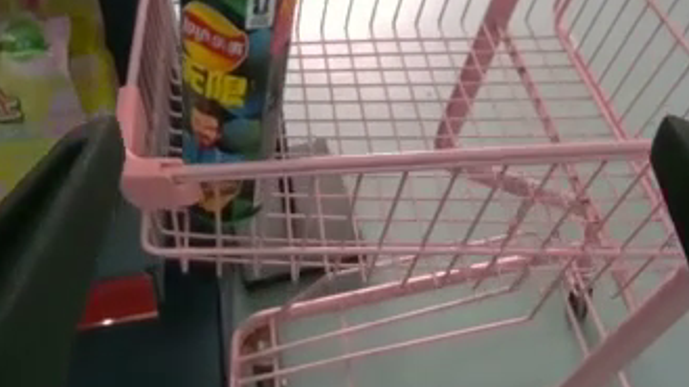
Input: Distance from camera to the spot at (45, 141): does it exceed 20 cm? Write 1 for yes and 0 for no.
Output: 1
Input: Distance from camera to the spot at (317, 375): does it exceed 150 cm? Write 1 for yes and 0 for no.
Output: 0
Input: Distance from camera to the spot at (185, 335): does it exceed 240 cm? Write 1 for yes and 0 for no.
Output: 0
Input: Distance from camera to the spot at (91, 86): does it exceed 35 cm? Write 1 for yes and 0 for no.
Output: 1
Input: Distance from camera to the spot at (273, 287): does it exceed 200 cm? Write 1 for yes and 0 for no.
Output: 0
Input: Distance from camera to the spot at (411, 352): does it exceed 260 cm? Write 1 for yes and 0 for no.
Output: 0
